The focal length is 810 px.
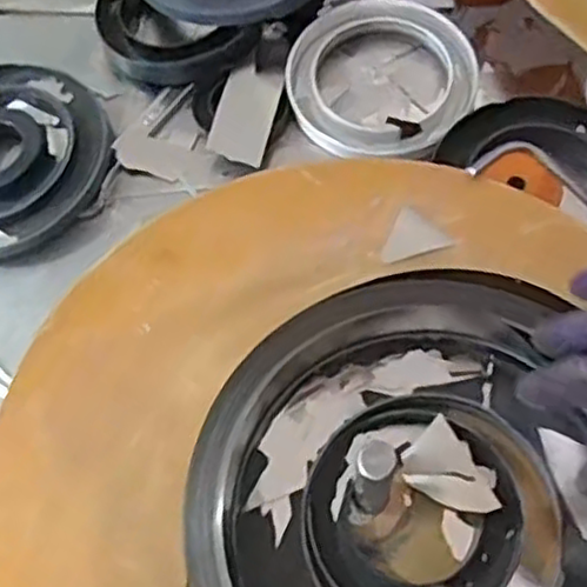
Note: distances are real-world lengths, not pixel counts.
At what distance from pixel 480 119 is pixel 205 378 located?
261mm

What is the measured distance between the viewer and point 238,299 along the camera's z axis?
47.2cm

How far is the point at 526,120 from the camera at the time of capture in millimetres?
544

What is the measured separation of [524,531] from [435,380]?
3.43 inches

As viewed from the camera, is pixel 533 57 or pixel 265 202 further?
pixel 533 57

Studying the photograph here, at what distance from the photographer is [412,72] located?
1.935ft

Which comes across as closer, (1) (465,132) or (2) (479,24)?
(1) (465,132)

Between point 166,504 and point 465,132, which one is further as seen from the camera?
point 465,132

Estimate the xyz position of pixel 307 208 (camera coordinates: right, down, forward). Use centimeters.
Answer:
(0.8, -5.1, 48.6)

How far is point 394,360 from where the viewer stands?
0.439 m

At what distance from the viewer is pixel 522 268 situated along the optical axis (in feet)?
1.528

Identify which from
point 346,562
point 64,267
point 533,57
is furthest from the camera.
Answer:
point 533,57

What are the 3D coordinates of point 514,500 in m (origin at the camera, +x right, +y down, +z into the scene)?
(0.110, 0.103, 0.403)

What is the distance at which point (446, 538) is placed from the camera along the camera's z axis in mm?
400

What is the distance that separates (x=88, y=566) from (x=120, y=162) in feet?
0.933

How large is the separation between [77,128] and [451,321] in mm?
310

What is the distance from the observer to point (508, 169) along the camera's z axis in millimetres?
541

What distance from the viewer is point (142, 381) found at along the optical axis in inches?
17.85

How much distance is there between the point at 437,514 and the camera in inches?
15.94

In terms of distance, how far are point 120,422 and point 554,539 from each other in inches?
9.15

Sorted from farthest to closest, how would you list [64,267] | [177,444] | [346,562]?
[64,267] → [177,444] → [346,562]

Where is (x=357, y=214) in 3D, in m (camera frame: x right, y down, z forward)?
(0.038, -0.047, 0.478)

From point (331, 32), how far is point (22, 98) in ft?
0.756
